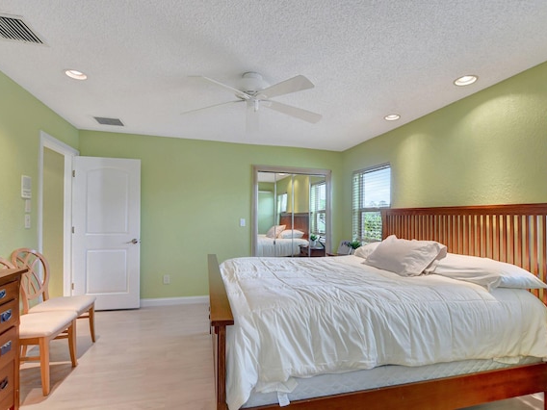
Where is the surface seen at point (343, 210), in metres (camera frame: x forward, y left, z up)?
(5.02, -1.24, -0.09)

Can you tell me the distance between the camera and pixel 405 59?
2082mm

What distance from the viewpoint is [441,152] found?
117 inches

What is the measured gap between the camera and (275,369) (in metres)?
1.40

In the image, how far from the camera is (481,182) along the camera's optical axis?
2516 millimetres

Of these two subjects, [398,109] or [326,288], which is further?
[398,109]

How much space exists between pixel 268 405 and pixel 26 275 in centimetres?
256

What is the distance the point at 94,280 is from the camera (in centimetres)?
393

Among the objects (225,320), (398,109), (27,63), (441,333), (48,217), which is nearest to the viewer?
(225,320)

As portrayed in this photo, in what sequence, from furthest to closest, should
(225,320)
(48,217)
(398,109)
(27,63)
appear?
(48,217) → (398,109) → (27,63) → (225,320)

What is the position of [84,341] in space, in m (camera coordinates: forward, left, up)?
(3.02, 1.97, -1.42)

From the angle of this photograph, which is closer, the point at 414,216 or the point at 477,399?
the point at 477,399

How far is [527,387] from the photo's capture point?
1771 millimetres

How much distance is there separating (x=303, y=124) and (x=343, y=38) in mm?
1786

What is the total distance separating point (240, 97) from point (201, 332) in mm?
2534

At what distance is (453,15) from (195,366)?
316 cm

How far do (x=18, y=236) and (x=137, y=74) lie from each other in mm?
1806

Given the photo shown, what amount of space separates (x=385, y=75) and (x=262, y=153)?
2635 mm

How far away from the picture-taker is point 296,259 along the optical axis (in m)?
3.14

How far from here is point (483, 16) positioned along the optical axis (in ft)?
5.29

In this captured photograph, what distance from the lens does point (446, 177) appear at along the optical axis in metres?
2.90

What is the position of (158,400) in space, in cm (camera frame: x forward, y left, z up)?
(205, 82, -139)
